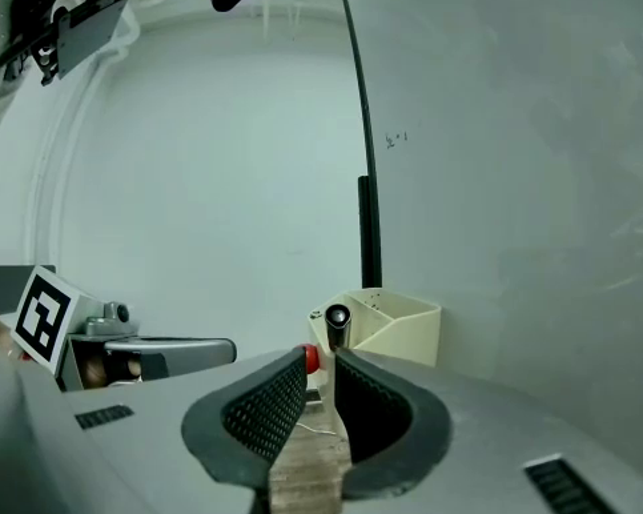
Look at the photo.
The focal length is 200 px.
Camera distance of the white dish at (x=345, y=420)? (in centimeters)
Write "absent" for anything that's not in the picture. absent
Please tell me the depth of the marker at (x=338, y=322) as seen from the camera. (in centimeters)
Write "absent" for anything that's not in the picture. approximately 12.3 cm
